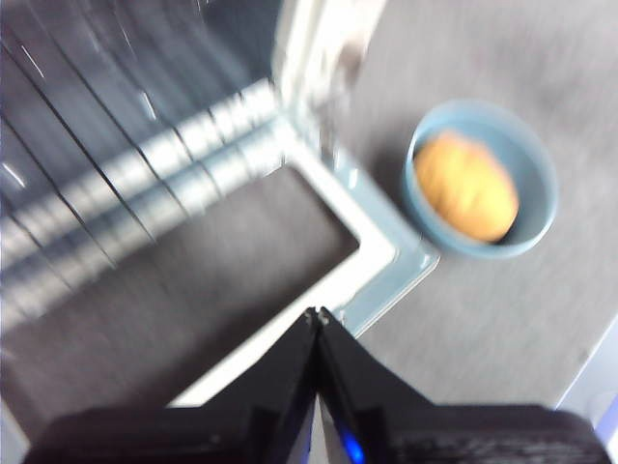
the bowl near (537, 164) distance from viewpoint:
353 mm
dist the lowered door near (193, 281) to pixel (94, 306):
65 mm
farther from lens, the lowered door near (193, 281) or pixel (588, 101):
Pixel (588, 101)
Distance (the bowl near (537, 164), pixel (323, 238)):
181 mm
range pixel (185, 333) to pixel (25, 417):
102 mm
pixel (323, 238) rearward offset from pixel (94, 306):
55 mm
